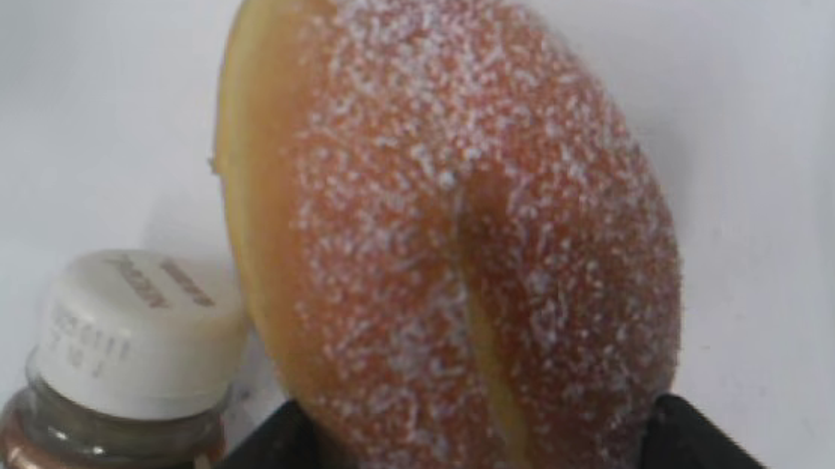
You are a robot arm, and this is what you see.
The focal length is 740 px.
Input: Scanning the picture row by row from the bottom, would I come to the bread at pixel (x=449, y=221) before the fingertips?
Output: no
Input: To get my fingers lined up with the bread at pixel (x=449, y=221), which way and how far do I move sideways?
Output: left 4mm
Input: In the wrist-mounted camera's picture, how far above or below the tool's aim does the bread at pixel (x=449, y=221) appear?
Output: up 40mm
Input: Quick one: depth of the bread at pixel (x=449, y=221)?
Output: 93mm
